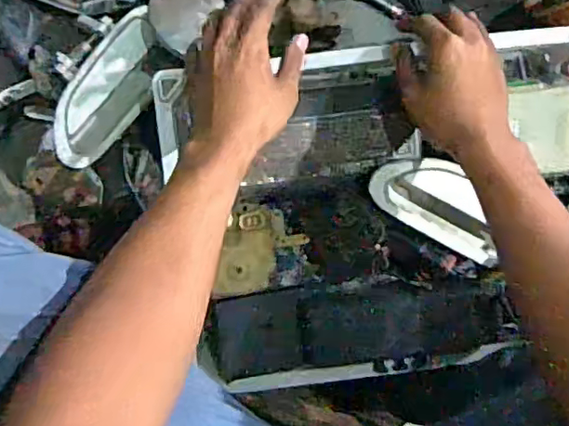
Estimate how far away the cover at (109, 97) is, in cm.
62.3
